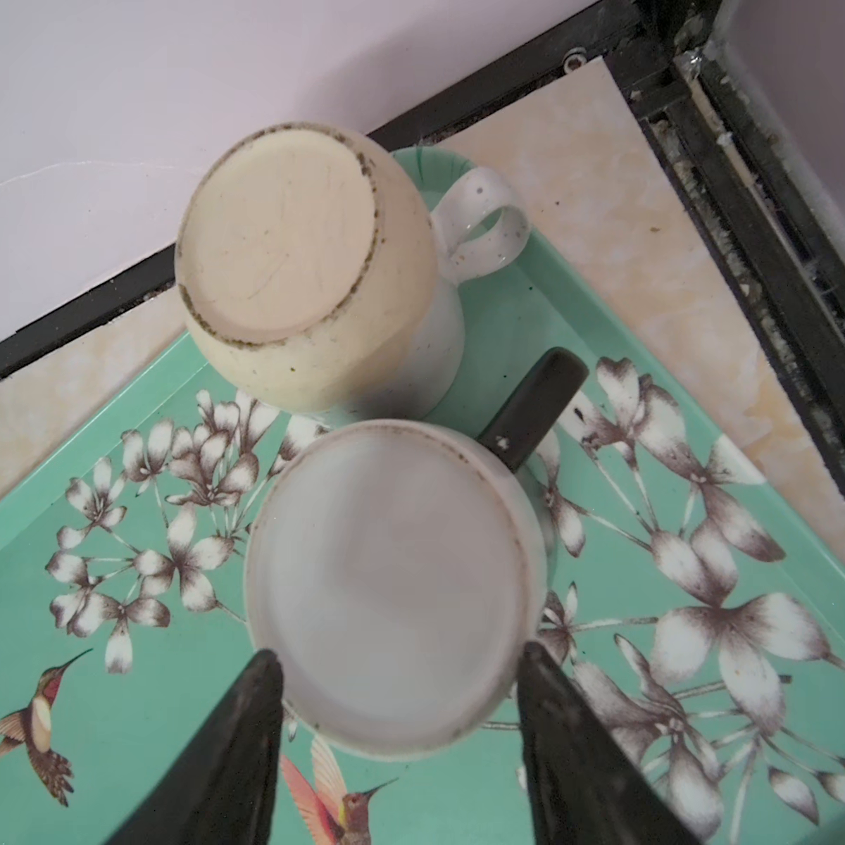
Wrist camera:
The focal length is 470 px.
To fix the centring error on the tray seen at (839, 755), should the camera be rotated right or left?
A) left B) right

B

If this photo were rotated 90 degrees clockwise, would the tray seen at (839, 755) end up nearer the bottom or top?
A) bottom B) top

A

